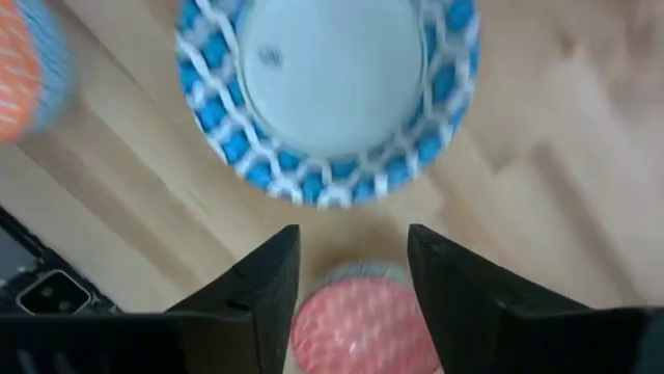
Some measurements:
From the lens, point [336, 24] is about 9.1 inches away.
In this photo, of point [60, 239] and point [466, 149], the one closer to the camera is point [466, 149].
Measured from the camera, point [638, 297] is 11.4 inches away.
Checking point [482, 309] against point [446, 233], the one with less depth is point [482, 309].
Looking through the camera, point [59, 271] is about 12.3 inches away.
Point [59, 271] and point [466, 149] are 14.8 inches apart.
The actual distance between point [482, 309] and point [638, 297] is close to 13.1 inches.
